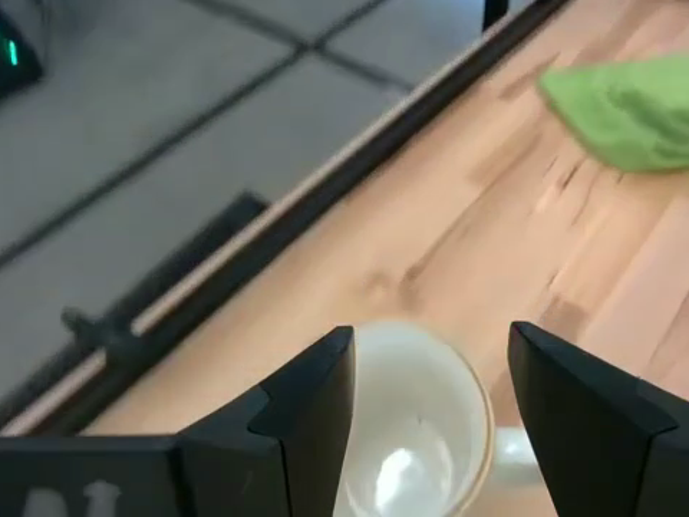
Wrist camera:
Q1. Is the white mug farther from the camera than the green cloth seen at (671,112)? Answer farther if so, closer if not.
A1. closer

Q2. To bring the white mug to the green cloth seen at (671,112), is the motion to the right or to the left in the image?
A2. right

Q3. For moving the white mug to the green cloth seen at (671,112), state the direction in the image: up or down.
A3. up

